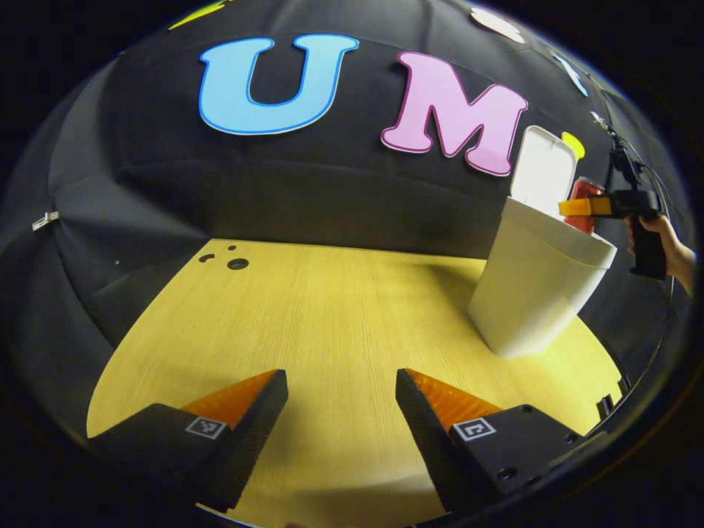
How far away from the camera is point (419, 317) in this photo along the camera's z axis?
0.442 metres

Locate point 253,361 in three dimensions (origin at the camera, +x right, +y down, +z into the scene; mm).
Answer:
(-144, 162, 295)

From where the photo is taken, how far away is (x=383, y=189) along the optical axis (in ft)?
1.657

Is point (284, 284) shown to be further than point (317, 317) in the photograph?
Yes

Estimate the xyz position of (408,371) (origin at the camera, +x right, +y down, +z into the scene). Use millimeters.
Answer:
(38, 81, 138)

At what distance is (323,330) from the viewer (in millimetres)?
381

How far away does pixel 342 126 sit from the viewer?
0.403 m

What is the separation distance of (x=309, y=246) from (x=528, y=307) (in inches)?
21.21

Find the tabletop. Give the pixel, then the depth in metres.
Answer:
[329, 308], 0.435 metres

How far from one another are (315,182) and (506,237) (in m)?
0.407

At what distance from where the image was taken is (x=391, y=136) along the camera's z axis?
42.2 centimetres

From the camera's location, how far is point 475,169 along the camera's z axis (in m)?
0.471

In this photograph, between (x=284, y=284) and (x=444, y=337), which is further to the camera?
(x=284, y=284)

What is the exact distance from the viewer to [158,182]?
1.262 ft

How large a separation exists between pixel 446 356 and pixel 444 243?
37.1cm

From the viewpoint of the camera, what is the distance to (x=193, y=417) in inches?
2.41

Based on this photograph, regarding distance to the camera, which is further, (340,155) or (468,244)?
(468,244)

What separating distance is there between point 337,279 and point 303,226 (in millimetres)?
173
